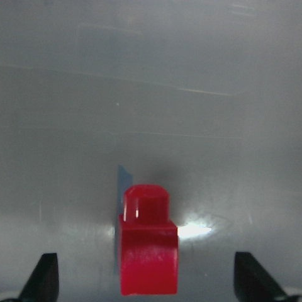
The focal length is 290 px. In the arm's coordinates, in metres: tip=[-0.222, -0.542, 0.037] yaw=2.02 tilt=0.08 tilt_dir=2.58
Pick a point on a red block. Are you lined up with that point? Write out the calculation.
Red block: at (148, 254)
Spot straight below the gripper: (147, 256)
Gap right in the image: about 0.000 m
Gap up in the image: about 0.003 m
Image right, in the arm's axes = (cos(yaw), sin(yaw)) = (cos(2.02), sin(2.02)) = (-0.434, 0.901)
Image up, in the arm's axes = (-sin(yaw), cos(yaw)) = (-0.901, -0.434)
Move = gap right * image right + gap up * image up = 0.000 * (-0.434, 0.901) + 0.003 * (-0.901, -0.434) = (-0.003, -0.001) m
New position = tip + move = (-0.222, -0.542) + (-0.003, -0.001) = (-0.225, -0.543) m
Distance to move = sqrt((-0.003)^2 + (-0.001)^2) = 0.003 m
Lined up (within 0.02 m)? 0.003 < 0.02, so yes
